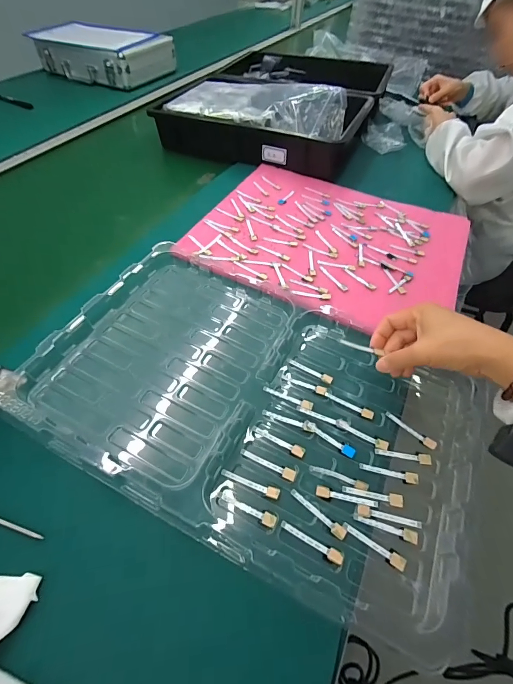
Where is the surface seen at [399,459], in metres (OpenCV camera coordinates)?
(0.152, 0.125, 0.373)

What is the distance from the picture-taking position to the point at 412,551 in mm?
320

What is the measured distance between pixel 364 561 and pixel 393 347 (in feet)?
0.726

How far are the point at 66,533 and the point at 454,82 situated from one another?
1.244m

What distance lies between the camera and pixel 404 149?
83.1 cm

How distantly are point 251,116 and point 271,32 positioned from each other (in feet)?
4.382

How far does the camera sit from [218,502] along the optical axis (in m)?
0.326

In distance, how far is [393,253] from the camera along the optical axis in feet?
1.878

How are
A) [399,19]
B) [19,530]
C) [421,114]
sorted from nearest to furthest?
[19,530]
[421,114]
[399,19]

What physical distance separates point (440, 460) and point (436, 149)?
709 millimetres

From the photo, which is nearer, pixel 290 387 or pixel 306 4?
pixel 290 387

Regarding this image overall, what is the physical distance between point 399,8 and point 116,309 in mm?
1293

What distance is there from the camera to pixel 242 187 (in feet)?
2.182

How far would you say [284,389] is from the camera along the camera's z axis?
0.413 meters

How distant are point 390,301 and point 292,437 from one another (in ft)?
0.839

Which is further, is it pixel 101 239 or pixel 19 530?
pixel 101 239

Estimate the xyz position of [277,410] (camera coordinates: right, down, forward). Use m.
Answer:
(0.023, 0.077, 0.395)

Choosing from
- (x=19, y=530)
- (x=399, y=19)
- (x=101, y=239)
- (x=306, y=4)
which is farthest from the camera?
(x=306, y=4)

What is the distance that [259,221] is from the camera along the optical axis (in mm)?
598

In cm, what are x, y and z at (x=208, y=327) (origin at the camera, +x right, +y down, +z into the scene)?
(-6.3, -1.9, 46.4)

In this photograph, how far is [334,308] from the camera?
0.486 m

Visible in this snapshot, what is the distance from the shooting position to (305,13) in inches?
74.79

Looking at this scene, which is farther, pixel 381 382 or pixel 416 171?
pixel 416 171
